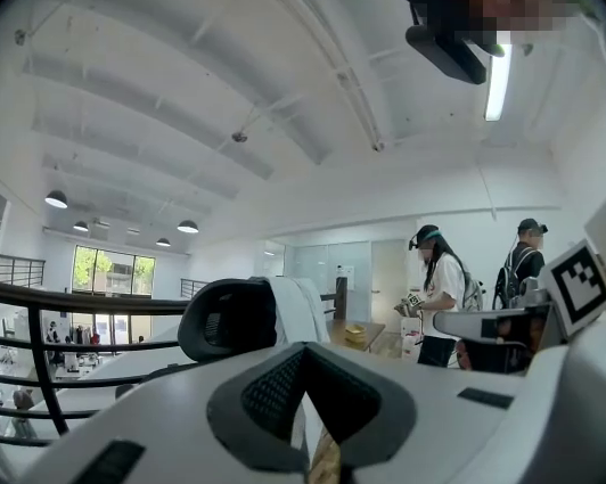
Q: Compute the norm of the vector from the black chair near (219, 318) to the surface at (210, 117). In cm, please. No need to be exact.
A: The straight-line distance between the black chair near (219, 318) and the surface at (210, 117) is 341 centimetres.
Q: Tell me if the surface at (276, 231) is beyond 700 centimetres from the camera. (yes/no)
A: no
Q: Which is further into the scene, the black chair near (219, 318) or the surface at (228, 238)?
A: Of the pair the black chair near (219, 318) and the surface at (228, 238), the one farther out is the surface at (228, 238).
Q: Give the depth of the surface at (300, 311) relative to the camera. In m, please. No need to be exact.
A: Along the camera's viewing axis, the surface at (300, 311) is 0.31 metres out.
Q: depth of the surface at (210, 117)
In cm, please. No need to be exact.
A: The distance from the camera to the surface at (210, 117) is 240 centimetres.
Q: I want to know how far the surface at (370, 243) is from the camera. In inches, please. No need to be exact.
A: The surface at (370, 243) appears at a camera distance of 177 inches.
